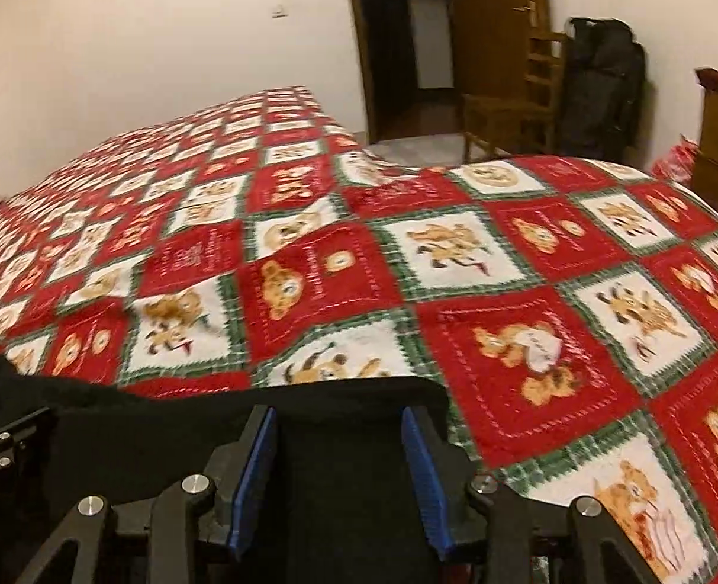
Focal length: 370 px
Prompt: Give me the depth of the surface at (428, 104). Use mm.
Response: 3711 mm

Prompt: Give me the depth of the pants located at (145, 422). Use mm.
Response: 133 mm

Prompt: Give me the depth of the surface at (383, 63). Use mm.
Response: 3367 mm

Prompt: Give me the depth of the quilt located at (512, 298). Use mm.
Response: 195 mm

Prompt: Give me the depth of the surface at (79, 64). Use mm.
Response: 1382 mm

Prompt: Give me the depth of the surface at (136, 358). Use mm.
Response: 204 mm

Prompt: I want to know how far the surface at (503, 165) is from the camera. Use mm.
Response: 332 mm

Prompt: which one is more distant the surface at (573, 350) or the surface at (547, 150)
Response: The surface at (547, 150)

